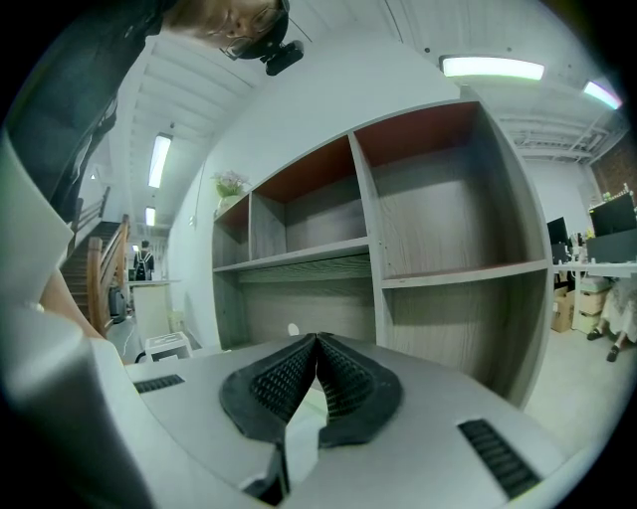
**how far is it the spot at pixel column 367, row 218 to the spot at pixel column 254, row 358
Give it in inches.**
distance from the spot at pixel column 367, row 218 to the spot at pixel column 254, row 358 is roughly 8.5 in

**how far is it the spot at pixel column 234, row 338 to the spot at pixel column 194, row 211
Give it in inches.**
distance from the spot at pixel column 234, row 338 to the spot at pixel column 194, row 211 is roughly 61.2 in

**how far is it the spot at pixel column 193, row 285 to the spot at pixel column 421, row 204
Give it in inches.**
distance from the spot at pixel column 193, row 285 to the spot at pixel column 421, row 204 is roughly 69.9 in

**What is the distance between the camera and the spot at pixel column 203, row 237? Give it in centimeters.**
The spot at pixel column 203, row 237 lies at roughly 107.0 cm from the camera.

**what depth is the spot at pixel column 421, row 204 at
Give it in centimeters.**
Relative to the camera, the spot at pixel column 421, row 204 sits at a depth of 27.7 cm.

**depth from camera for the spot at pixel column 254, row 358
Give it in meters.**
In this image, the depth of the spot at pixel column 254, row 358 is roughly 0.066 m.

